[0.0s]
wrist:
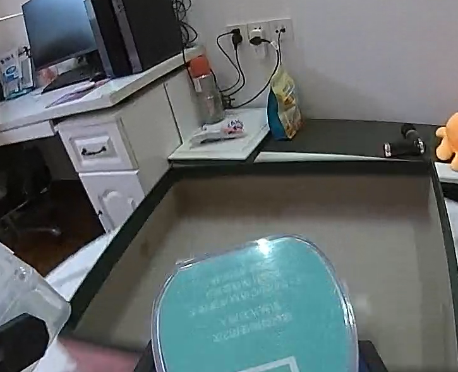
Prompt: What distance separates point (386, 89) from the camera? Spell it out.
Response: One thousand two hundred fifty-two millimetres.

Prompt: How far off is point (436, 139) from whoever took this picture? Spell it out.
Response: One thousand one hundred millimetres.

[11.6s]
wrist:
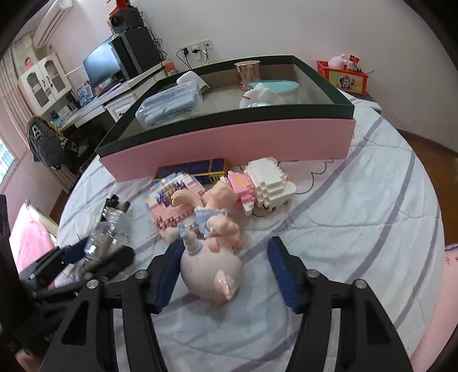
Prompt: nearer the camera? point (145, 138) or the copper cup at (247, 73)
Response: Point (145, 138).

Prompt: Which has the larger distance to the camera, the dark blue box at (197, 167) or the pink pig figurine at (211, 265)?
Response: The dark blue box.

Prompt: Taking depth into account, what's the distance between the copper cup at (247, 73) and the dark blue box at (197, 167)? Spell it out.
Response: Two hundred six millimetres.

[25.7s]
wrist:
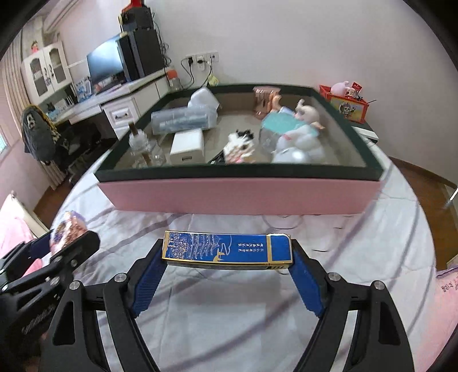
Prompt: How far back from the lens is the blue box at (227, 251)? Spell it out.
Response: Ninety-five millimetres.

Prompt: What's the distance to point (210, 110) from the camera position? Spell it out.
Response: Two hundred thirty-three millimetres.

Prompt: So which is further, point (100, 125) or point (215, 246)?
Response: Point (100, 125).

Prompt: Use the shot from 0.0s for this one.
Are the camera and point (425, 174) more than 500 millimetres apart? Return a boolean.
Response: False

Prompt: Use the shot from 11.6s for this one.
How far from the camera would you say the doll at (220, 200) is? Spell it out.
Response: One hundred fourteen millimetres.

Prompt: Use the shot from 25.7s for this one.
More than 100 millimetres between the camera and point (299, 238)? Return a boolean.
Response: True

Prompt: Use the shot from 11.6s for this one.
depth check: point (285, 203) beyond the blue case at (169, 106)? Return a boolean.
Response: False

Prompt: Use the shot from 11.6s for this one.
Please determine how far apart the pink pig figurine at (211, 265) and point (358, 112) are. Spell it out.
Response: Two hundred seventy-three millimetres.

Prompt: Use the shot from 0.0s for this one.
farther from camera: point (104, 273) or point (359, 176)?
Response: Point (359, 176).

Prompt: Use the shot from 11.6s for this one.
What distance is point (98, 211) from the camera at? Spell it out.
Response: One hundred eighty-three millimetres.

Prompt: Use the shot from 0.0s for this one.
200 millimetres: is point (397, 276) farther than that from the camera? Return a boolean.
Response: True

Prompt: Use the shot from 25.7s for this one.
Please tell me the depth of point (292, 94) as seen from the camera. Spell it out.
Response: Two hundred sixty-six millimetres.

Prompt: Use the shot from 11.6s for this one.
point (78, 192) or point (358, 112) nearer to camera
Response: Point (358, 112).

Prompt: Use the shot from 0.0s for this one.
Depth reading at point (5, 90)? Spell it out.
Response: Two thousand thirty millimetres.

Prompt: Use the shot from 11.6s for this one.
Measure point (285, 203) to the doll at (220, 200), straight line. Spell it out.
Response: Fifty-five millimetres.

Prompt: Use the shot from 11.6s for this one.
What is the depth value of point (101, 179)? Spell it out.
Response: Two hundred twenty-five millimetres.

